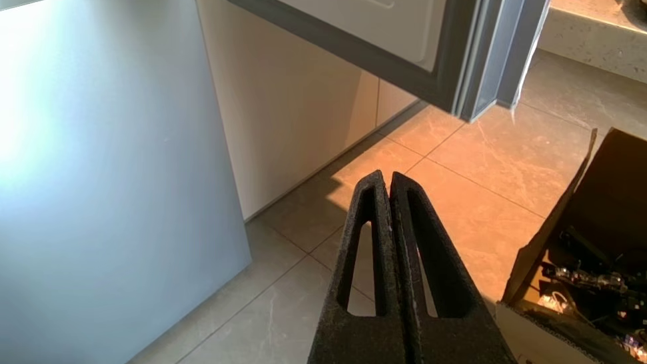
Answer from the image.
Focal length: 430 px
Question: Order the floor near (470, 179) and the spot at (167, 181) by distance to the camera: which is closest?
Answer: The spot at (167, 181)

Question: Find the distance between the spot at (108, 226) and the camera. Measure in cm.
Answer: 78.2 centimetres

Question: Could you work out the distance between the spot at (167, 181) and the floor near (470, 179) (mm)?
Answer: 974 millimetres

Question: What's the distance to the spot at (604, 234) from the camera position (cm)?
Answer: 104.6 centimetres

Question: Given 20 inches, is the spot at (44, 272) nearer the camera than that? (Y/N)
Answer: N

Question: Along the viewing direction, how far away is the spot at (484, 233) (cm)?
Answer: 124.2 centimetres

